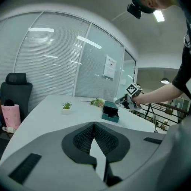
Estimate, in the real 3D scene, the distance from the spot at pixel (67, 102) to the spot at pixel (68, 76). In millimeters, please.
463 millimeters

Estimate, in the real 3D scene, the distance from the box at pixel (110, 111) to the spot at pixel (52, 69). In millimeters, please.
995 millimeters

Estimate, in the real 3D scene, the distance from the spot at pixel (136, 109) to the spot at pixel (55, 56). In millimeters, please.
1176 millimeters

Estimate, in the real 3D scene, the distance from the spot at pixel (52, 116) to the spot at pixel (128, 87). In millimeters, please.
536 millimeters

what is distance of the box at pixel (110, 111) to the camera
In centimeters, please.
55.8 centimeters

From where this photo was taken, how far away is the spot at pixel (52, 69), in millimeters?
688 millimeters

